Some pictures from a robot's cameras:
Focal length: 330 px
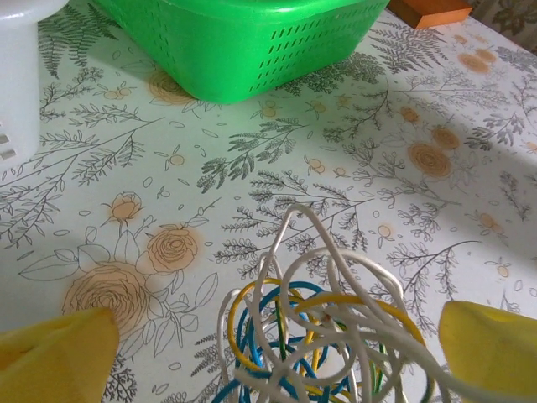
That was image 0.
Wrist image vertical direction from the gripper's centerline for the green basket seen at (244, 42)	up
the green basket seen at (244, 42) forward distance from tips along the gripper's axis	148 mm
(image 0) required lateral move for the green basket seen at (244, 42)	left
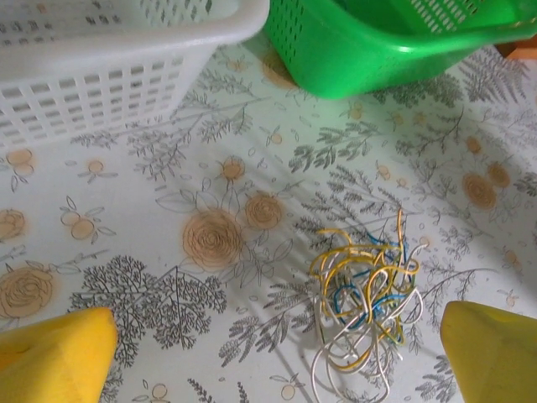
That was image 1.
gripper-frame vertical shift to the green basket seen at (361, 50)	68 mm up
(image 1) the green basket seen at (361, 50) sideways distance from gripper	58 mm right
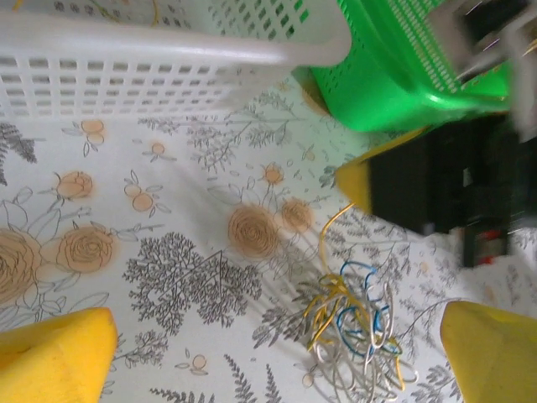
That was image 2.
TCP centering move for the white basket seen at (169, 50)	43 mm left, 70 mm up
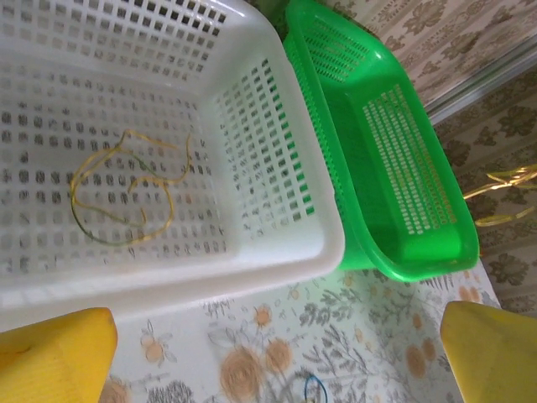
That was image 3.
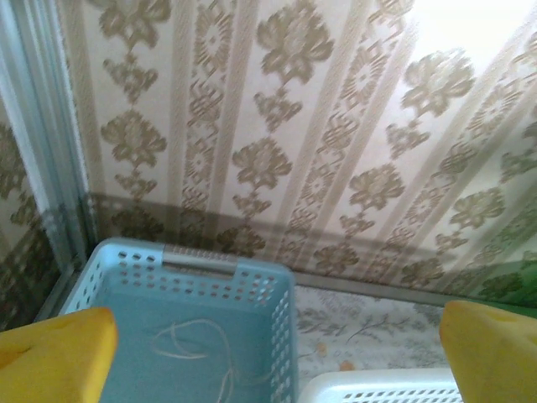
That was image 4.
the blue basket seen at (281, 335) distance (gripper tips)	271 mm
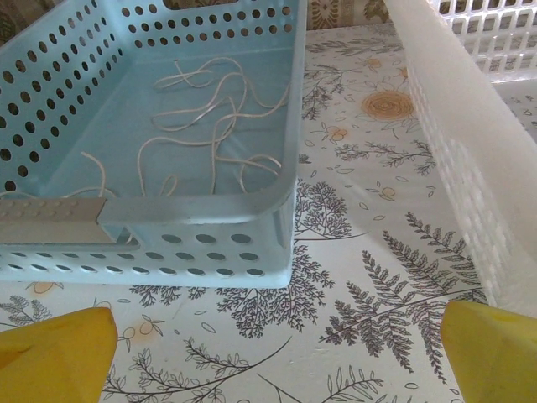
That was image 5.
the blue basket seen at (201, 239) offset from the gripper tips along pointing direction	41 mm
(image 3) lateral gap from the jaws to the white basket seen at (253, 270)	13 mm left
